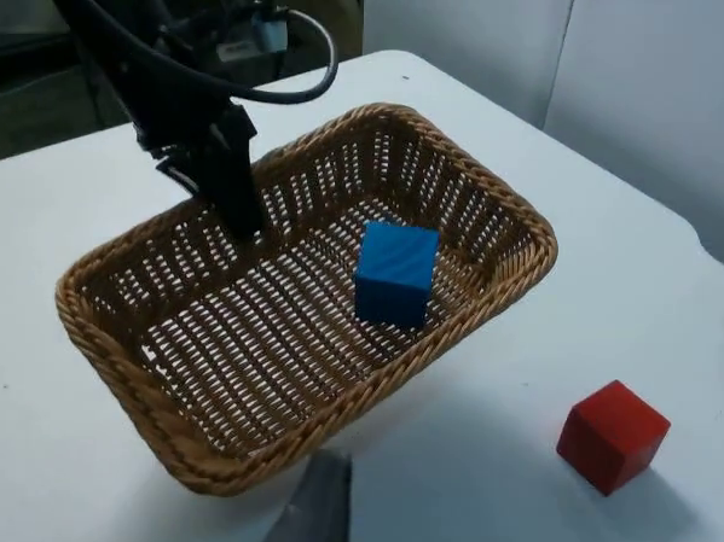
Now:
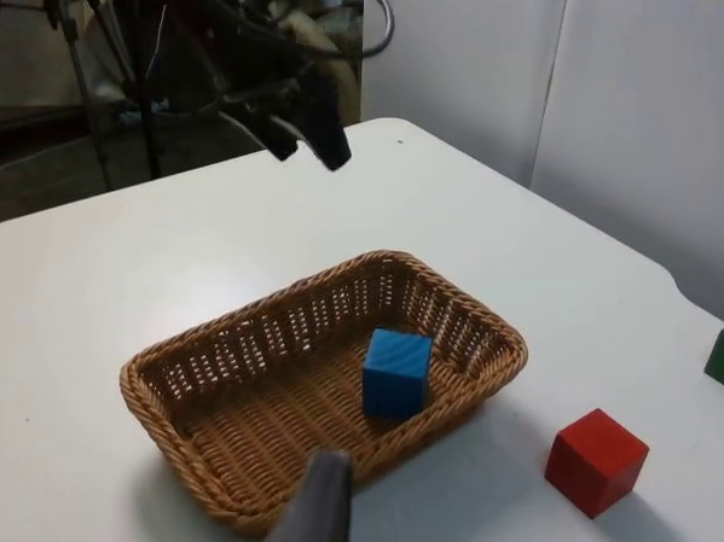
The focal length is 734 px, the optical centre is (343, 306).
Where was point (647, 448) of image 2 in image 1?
[668, 424]
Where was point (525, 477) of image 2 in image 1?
[534, 451]
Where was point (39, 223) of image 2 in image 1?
[16, 167]
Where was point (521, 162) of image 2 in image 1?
[535, 103]
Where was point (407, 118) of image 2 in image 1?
[413, 51]
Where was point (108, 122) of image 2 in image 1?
hidden
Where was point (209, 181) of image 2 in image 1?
hidden
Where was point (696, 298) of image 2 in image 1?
[718, 252]
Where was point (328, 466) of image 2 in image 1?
on the gripper
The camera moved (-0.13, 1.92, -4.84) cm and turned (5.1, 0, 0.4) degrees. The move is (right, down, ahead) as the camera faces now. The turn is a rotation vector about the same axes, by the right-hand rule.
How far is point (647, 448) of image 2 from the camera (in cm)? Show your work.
Same point in image 1: (668, 424)
Lens distortion: small
With the camera's turn undone = (668, 424) rotated by (-5.1, 0, -0.4) degrees = (675, 490)
Parallax in y = 490 − 448 = 42 px
Pixels from centre = 490 − 306 = 184 px
Depth = (focal length × move down − pixels from centre × move ahead) / parallax = (734 × 1.92 − 184 × (-4.84)) / 42 = (1409.28 − (-890.56)) / 42 = 2299.84 / 42 = 54.8 cm
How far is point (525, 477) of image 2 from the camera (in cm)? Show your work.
Same point in image 1: (534, 451)
Lens distortion: small
With the camera's turn undone = (534, 451) rotated by (-5.1, 0, -0.4) degrees = (539, 519)
Parallax in y = 519 − 477 = 42 px
Pixels from centre = 519 − 306 = 213 px
Depth = (focal length × move down − pixels from centre × move ahead) / parallax = (734 × 1.92 − 213 × (-4.84)) / 42 = (1409.28 − (-1030.92)) / 42 = 2440.2 / 42 = 58.1 cm
